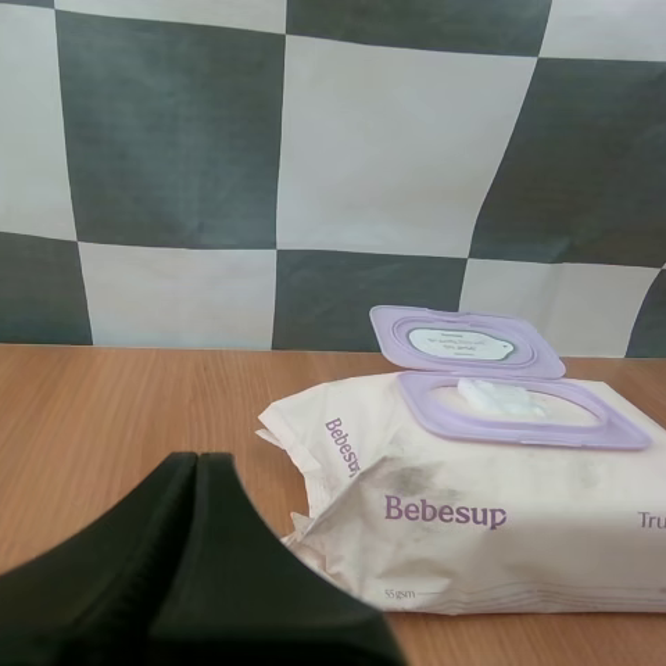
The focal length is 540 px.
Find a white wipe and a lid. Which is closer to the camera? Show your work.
White wipe: pixel (429, 523), depth ≈ 23.0 cm
Lid: pixel (468, 343), depth ≈ 33.4 cm
Comparison: 23.0 < 33.4
Closer: white wipe
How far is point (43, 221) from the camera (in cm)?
41.0
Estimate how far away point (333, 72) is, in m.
0.355
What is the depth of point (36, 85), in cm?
36.5
